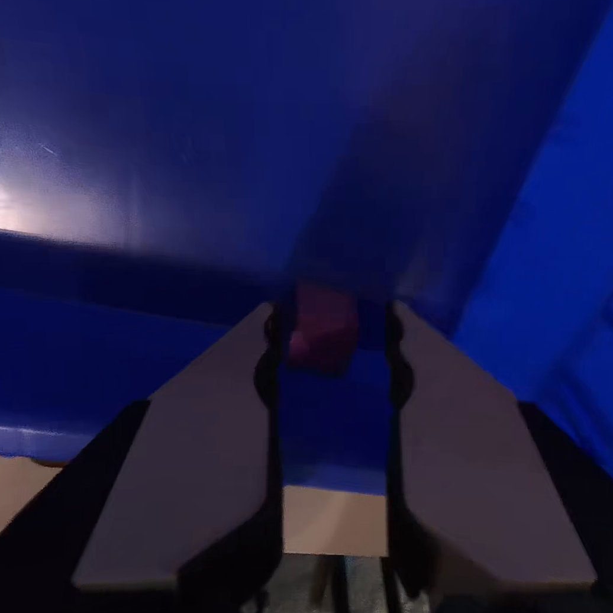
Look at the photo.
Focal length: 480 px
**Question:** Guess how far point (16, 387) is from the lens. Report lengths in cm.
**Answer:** Approximately 12.8 centimeters.

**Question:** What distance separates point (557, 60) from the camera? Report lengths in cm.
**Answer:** 12.1 centimeters.

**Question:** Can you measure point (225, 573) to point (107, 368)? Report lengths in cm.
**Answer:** Estimated: 8.8 centimeters.

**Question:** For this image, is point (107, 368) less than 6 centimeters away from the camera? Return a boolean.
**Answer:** False

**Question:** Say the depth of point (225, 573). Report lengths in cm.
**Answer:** Its depth is about 6.5 centimeters.

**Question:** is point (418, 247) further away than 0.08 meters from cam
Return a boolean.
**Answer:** True

